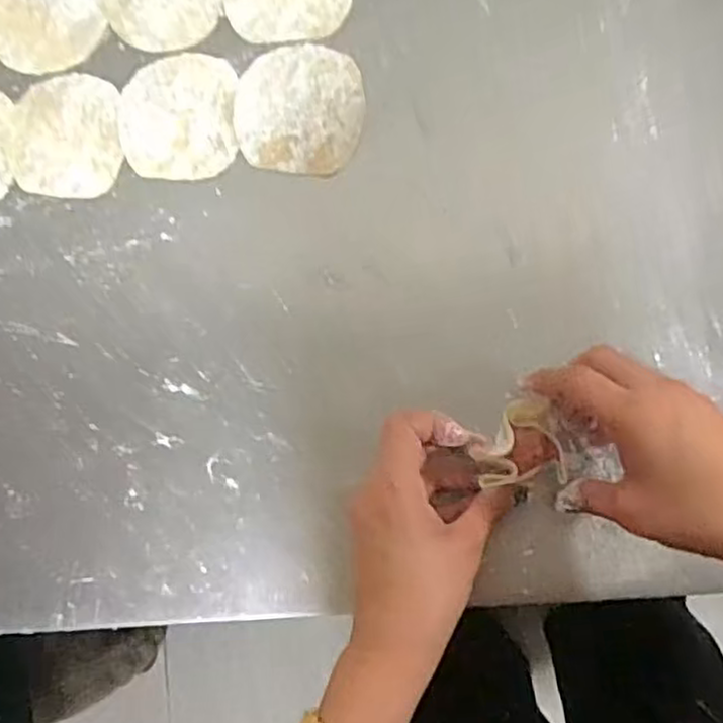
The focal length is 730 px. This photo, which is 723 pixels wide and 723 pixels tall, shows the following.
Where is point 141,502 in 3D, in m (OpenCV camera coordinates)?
(-0.135, 0.087, 0.443)

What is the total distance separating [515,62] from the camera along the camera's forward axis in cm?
44.8

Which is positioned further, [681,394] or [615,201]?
[615,201]

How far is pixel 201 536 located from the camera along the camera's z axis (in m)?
0.436

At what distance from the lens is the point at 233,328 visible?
1.478 feet

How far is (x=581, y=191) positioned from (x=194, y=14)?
0.264 metres

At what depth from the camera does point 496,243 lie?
0.436 m

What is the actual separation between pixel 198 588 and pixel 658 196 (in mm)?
352

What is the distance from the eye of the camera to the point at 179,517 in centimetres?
44.0

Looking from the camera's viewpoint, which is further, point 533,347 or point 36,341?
point 36,341

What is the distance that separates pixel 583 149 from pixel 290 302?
0.192 m

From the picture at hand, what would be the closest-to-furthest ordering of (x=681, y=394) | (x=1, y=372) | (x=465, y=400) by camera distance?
(x=681, y=394)
(x=465, y=400)
(x=1, y=372)

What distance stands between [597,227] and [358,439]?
0.184 meters

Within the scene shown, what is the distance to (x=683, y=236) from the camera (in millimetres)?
421

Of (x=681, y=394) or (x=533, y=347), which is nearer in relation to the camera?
(x=681, y=394)

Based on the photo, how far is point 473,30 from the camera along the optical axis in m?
0.455

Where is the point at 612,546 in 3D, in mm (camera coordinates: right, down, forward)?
(141, 104, 402)

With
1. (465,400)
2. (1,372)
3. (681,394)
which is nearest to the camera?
(681,394)

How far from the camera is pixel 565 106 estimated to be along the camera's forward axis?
441 millimetres

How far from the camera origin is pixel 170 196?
1.540 ft

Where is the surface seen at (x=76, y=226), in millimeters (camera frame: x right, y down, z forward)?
(-181, -84, 476)

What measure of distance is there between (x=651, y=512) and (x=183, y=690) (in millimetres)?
1105

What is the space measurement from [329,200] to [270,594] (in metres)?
0.238
